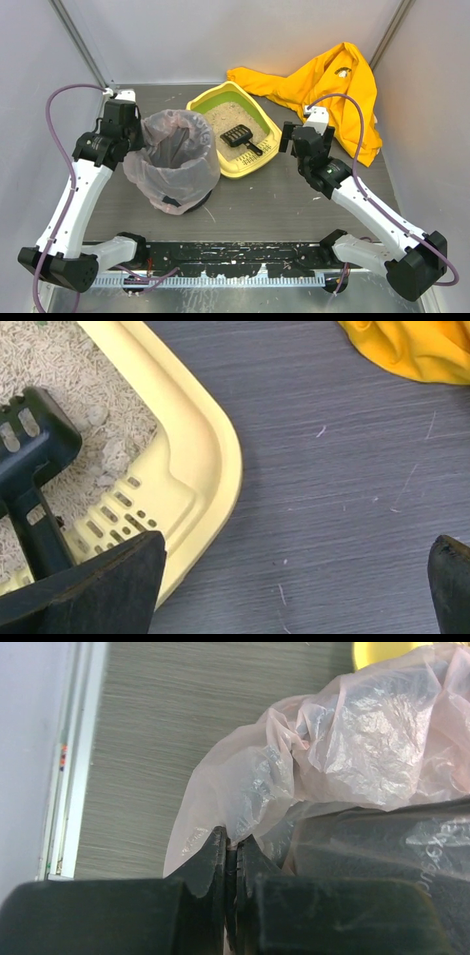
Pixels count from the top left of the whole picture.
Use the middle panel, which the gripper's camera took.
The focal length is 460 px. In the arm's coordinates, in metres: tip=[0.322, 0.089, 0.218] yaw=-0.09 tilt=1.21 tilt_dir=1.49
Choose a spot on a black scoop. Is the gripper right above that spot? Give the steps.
Black scoop: at (3, 456)
Where the gripper would land: (305, 601)
Error right in the image ~ -0.192 m
Error up in the image ~ 0.085 m
Image right, in the arm's axes = (cos(yaw), sin(yaw)) = (cos(-0.09), sin(-0.09)) = (0.996, -0.090)
Image up, in the arm's axes = (-sin(yaw), cos(yaw)) = (0.090, 0.996)
Move = error right * image right + error up * image up = -0.192 * (0.996, -0.090) + 0.085 * (0.090, 0.996) = (-0.184, 0.102) m
Goal = tip + move = (0.322, 0.089) + (-0.184, 0.102) = (0.138, 0.191) m
Length of the move = sqrt((-0.184)**2 + 0.102**2) = 0.210 m
Lined up (within 0.02 m)? 0.210 >= 0.02, so no
